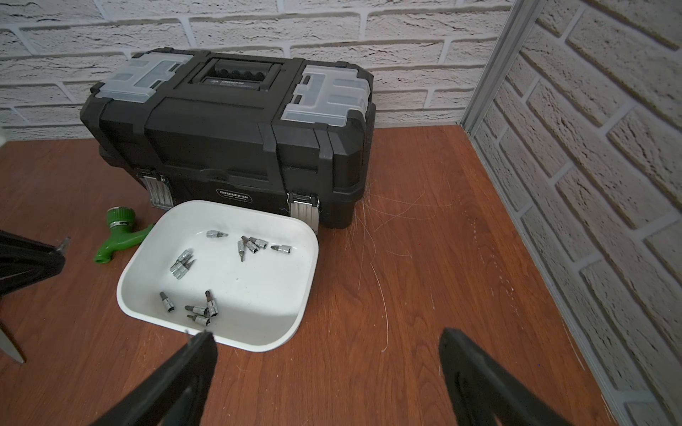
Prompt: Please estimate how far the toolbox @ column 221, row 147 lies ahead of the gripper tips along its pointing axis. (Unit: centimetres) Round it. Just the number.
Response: 25

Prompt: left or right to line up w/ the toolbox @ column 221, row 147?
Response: left

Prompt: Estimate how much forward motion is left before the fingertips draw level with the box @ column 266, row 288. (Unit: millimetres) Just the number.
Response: 206

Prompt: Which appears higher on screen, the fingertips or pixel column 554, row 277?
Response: pixel column 554, row 277

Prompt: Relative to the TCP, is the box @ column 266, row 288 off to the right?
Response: no

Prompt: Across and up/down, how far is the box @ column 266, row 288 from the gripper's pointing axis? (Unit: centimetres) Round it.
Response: left: 10 and down: 17

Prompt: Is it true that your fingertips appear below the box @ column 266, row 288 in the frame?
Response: yes

